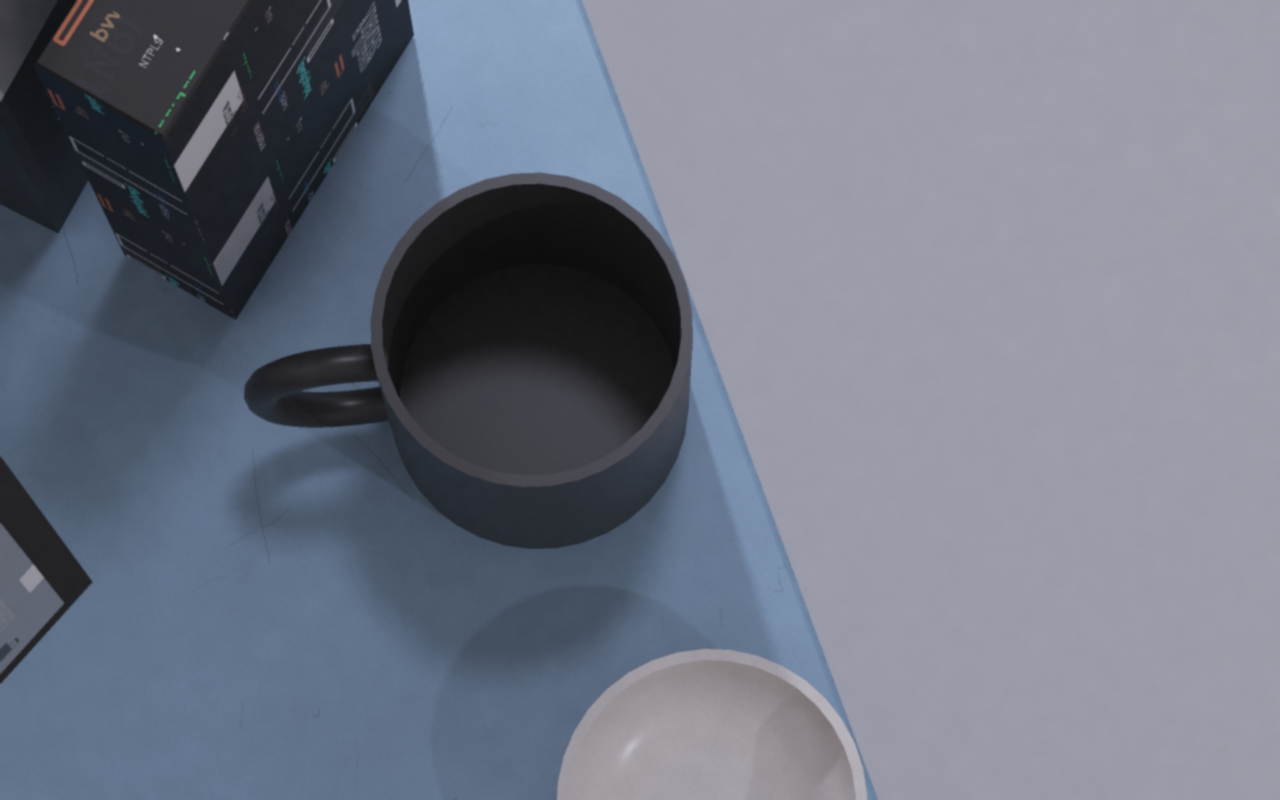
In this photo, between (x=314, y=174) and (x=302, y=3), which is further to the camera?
(x=314, y=174)

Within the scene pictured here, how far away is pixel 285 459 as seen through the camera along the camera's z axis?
3.918ft

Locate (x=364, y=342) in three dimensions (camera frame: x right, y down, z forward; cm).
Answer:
(-7.7, -1.6, 120.1)

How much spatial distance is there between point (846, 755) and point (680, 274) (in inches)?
5.61

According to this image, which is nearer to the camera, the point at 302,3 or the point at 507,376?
the point at 302,3

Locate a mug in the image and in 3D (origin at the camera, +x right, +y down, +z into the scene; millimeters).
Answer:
(516, 361), at (-34, -11, 1196)

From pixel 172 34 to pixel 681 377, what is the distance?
16.9 cm

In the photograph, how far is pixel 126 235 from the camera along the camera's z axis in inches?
46.16

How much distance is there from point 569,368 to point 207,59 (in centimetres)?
20.7

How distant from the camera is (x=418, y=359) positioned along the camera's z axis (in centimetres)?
119.6

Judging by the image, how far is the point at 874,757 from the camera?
203.6 cm

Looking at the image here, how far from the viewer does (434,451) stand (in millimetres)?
1102

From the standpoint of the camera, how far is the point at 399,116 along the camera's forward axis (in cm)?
121.5

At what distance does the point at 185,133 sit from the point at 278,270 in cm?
17.4

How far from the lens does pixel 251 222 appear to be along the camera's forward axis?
115.3cm

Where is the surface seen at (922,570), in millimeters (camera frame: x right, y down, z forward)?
(136, 82, 2055)

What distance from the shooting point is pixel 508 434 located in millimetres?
1192

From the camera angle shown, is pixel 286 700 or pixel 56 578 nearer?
pixel 56 578
